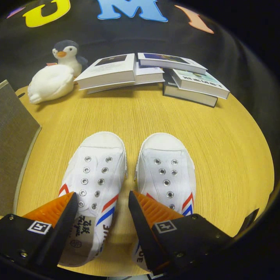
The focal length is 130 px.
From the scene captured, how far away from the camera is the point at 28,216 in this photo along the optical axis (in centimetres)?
5.4

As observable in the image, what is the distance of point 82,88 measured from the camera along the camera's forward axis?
0.295 metres

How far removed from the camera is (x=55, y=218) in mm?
65

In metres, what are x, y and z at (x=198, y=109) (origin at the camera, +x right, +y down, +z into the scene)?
(0.159, -0.088, 0.304)

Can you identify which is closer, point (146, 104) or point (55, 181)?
point (55, 181)

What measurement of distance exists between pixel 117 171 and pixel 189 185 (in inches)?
3.65

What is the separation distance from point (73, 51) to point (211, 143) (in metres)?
0.518

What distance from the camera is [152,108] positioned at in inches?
11.57

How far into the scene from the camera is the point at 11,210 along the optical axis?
0.109 metres

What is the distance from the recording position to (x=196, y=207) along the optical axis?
162 mm

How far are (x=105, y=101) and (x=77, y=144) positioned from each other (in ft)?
0.517

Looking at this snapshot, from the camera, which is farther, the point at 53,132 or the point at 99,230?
the point at 53,132

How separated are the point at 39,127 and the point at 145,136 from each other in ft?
0.839

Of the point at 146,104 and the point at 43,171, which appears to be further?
the point at 146,104

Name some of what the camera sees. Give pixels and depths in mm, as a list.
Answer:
- round wooden table [213,140]: 247 mm
- plush penguin [71,57]: 319 mm

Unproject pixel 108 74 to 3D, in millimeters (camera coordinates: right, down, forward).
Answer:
(-66, -182, 266)

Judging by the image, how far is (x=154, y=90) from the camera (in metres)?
0.350

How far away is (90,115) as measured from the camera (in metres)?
0.276
